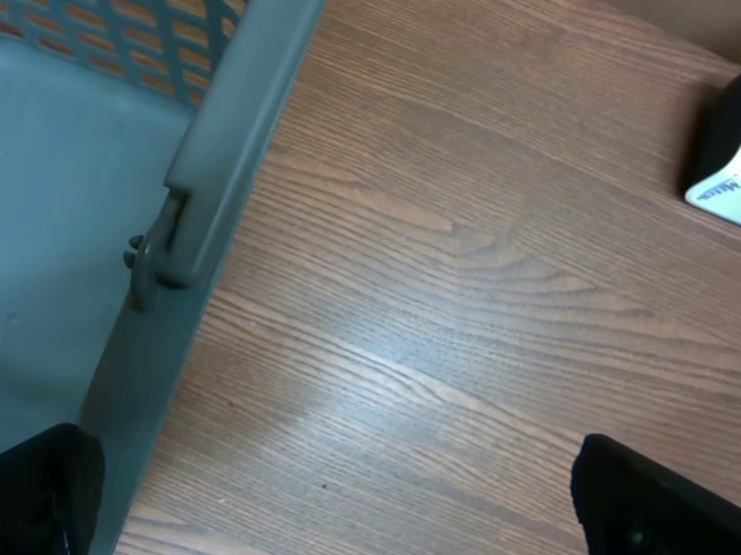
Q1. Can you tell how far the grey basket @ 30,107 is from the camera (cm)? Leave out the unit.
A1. 37.8

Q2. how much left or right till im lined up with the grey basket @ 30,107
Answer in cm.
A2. 23.0 to the left

